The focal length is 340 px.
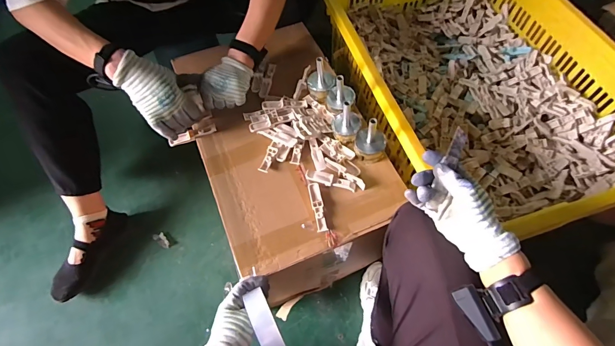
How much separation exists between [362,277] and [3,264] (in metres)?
0.990

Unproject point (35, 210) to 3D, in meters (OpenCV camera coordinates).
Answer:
(-0.805, 0.111, 1.015)

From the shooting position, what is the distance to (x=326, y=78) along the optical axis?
76.8 centimetres

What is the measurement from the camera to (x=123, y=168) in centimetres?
105.4

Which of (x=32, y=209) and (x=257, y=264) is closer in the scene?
(x=257, y=264)

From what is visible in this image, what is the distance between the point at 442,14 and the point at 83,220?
1196mm

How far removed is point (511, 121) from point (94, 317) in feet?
3.858

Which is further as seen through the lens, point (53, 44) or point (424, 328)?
point (53, 44)

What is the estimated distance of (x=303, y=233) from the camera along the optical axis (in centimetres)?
63.4

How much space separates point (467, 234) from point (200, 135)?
54.3 centimetres

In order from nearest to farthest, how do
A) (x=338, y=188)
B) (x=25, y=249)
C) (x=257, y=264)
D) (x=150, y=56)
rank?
(x=257, y=264) → (x=338, y=188) → (x=25, y=249) → (x=150, y=56)

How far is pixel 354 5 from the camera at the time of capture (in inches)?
40.14

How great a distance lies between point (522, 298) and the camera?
40.8cm

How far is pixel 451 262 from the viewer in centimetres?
47.9

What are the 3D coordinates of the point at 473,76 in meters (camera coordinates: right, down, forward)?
(0.454, -0.264, 0.936)

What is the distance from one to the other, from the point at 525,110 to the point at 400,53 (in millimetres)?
371

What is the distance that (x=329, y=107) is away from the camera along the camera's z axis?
0.762 meters

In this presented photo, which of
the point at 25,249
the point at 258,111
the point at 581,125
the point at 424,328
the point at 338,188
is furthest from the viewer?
the point at 25,249

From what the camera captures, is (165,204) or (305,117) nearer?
(305,117)

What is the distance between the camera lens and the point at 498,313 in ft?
1.415

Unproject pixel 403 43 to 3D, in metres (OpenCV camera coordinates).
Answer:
(0.293, -0.399, 1.050)

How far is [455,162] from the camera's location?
487 mm

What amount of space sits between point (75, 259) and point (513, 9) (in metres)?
1.404
